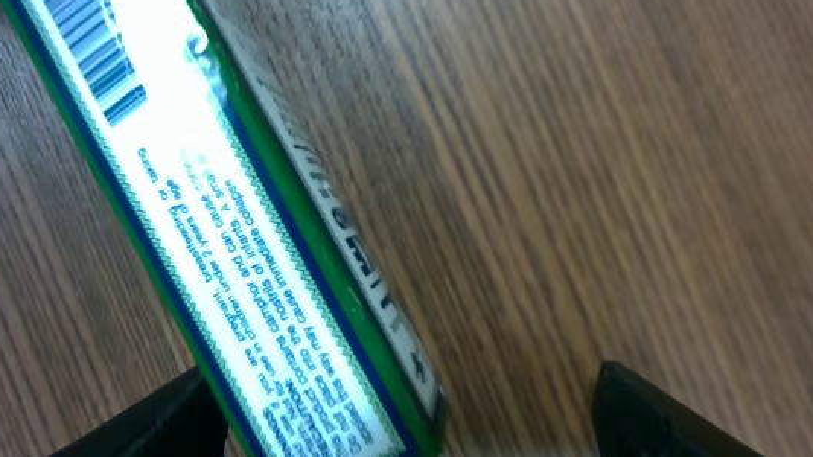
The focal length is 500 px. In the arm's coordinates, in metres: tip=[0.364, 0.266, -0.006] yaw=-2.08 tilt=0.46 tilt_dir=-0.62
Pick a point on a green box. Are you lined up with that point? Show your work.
Green box: pixel (204, 191)
Spot straight below the gripper: (411, 384)
Offset right in the image ≈ -0.029 m
Offset up in the image ≈ 0.035 m
Image right, in the arm's axes = (cos(yaw), sin(yaw)) = (cos(-2.08), sin(-2.08)) = (-0.487, -0.873)
Image up, in the arm's axes = (-sin(yaw), cos(yaw)) = (0.873, -0.487)
Move = offset right × image right + offset up × image up = -0.029 × (-0.487, -0.873) + 0.035 × (0.873, -0.487) = (0.045, 0.008) m
Target = tip + move = (0.364, 0.266) + (0.045, 0.008) = (0.409, 0.274) m
Distance to move = √(0.045² + 0.008²) = 0.046 m
Lined up (within 0.02 m)? 0.046 ≥ 0.02, so no
